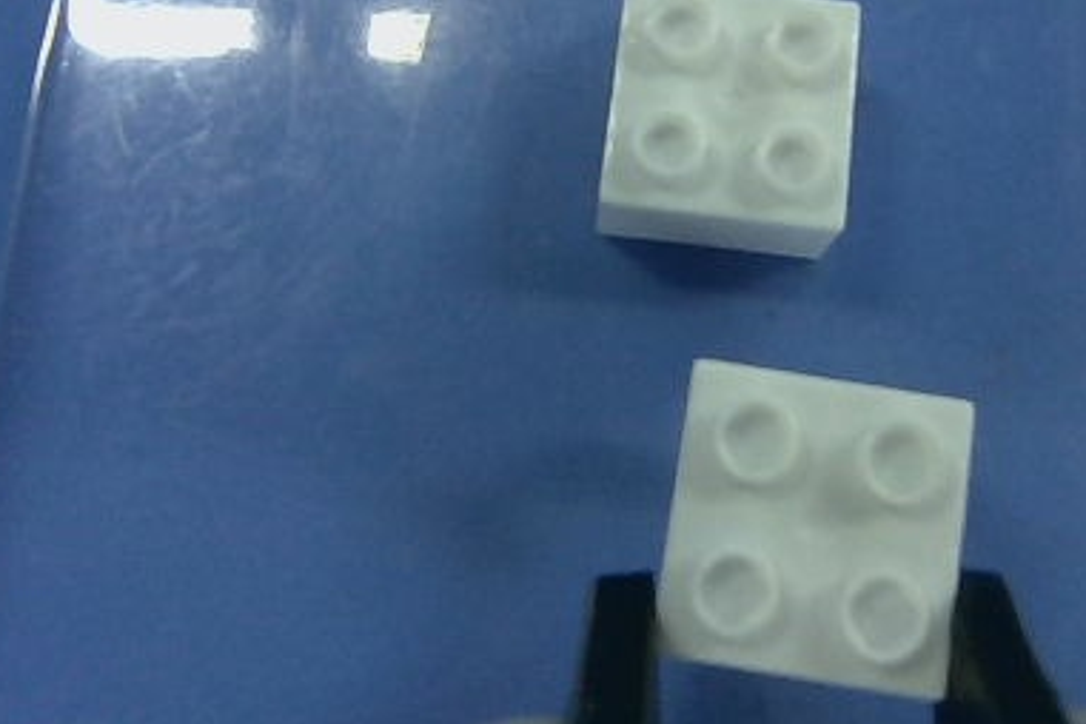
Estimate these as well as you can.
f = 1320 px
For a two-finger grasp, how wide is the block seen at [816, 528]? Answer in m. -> About 0.031 meters across.
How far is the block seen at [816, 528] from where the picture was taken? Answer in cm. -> Looks like 14.3 centimeters.
